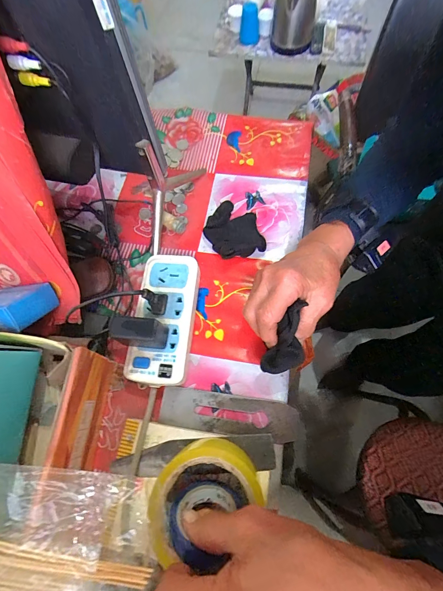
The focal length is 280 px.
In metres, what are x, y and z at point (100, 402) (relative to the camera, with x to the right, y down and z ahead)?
(-0.152, 0.134, 0.354)

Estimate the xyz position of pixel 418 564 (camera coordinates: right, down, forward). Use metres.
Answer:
(0.134, 0.183, 0.192)

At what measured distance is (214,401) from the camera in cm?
34.5

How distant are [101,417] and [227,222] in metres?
0.311

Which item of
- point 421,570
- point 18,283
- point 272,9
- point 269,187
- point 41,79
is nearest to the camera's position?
point 421,570

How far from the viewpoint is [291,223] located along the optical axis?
42.5cm

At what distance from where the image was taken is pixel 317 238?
1.209ft

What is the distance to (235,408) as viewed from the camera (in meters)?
0.343

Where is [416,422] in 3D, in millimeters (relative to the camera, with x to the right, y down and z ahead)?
(469, 304, 679)

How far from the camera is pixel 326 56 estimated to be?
3.507ft

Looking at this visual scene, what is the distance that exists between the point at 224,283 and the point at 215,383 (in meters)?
0.135

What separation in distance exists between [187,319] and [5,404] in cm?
19.8

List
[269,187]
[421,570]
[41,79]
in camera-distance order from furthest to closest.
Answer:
[269,187], [41,79], [421,570]

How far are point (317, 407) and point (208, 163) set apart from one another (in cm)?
95.2

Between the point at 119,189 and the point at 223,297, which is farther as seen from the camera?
the point at 119,189

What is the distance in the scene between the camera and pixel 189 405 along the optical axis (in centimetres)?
34.6

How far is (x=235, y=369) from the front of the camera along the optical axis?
0.358 metres

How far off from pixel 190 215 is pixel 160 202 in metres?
0.054

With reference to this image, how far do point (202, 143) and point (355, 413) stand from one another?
3.400 feet

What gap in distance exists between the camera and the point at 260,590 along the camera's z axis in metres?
0.163

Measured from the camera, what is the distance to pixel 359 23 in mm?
1127

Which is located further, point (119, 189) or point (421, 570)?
point (119, 189)

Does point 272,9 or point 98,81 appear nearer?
point 98,81
